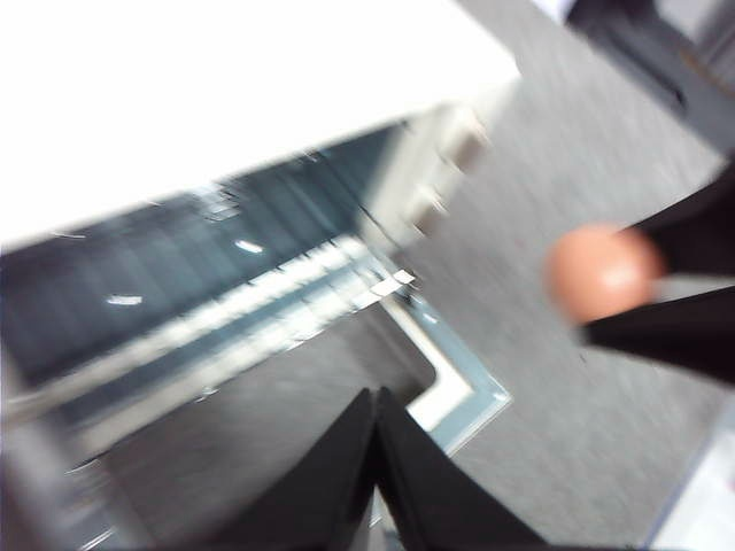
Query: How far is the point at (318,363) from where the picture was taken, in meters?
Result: Its depth is about 0.418 m.
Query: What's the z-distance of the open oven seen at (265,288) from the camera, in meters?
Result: Around 0.423 m.
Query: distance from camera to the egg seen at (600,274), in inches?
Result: It's 7.1 in away.
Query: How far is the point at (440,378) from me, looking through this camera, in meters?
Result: It's 0.433 m away.
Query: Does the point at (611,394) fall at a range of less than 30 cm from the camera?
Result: Nope.
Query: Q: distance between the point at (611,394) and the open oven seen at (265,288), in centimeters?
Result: approx 33.4 cm
